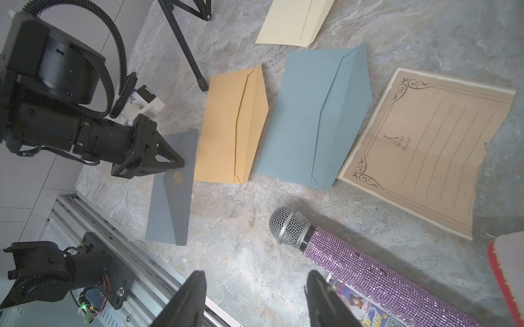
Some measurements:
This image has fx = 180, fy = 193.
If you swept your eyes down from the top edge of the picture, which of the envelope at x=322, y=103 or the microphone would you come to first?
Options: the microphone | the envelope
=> the envelope
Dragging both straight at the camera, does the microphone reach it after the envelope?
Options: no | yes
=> no
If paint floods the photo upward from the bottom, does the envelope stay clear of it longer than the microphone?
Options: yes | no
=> yes
